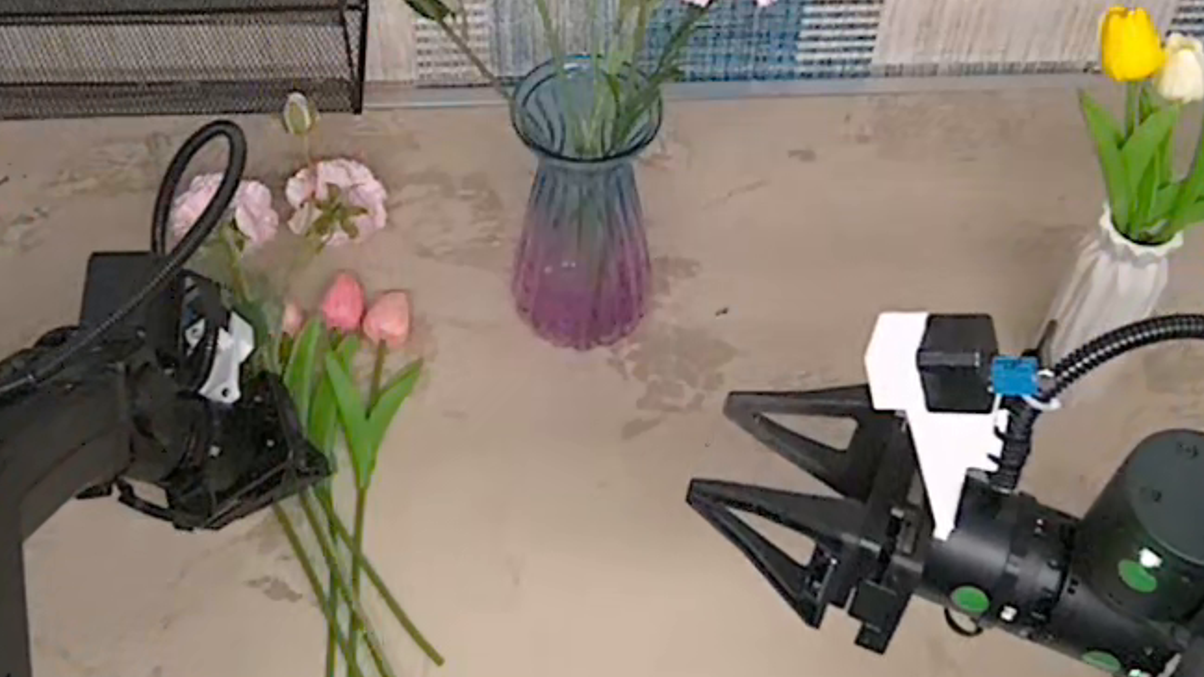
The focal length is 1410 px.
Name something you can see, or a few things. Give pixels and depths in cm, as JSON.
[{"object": "yellow tulip", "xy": [1130, 49], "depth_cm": 83.3}, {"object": "cream white tulip", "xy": [1184, 71], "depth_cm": 83.1}, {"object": "purple glass vase", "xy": [585, 123], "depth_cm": 95.5}]
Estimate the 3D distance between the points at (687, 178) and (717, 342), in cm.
16.9
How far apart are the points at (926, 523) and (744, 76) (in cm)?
74.0
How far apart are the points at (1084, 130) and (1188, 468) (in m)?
0.39
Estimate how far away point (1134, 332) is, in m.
0.55
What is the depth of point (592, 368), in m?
1.05
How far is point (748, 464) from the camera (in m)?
1.01
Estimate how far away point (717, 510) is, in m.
0.61
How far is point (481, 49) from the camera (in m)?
1.23
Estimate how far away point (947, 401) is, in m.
0.56
